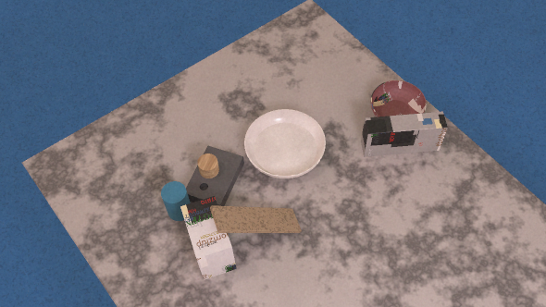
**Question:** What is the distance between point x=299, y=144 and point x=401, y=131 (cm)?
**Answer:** 16.8 centimeters

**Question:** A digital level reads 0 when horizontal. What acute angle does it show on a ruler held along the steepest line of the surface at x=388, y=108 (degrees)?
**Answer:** 1 degree

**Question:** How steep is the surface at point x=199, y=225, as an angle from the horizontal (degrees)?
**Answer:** 0 degrees

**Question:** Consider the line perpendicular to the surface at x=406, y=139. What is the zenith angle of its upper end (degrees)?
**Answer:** 90 degrees

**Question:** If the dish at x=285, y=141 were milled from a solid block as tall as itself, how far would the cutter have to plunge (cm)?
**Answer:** 1.9 centimeters

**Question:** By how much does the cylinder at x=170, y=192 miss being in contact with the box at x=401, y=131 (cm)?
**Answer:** 28.7 centimeters

